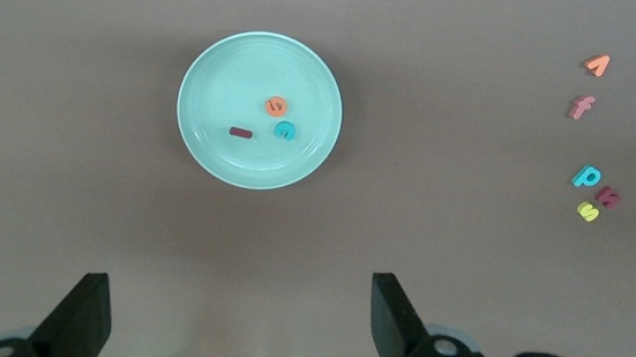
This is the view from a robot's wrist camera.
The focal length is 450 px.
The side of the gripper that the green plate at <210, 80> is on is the left.
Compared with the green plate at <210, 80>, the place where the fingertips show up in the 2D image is lower.
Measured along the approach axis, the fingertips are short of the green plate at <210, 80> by 39.2 centimetres.
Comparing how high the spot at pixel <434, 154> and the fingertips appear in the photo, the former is higher.
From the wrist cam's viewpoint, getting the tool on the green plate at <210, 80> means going up.
